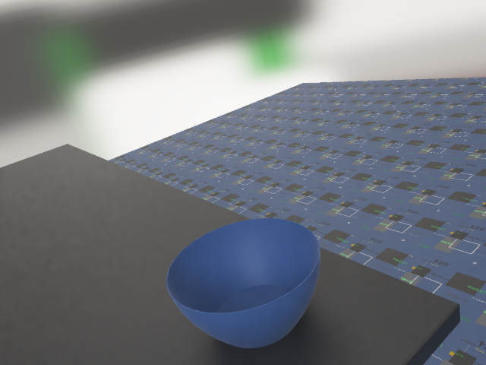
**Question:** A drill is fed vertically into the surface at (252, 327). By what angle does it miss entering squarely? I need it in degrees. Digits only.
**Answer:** 72

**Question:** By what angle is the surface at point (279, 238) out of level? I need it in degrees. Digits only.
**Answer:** 72

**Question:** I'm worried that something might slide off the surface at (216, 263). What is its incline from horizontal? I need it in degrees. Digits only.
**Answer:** 66

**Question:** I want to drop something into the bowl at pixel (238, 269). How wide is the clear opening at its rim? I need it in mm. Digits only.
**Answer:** 188

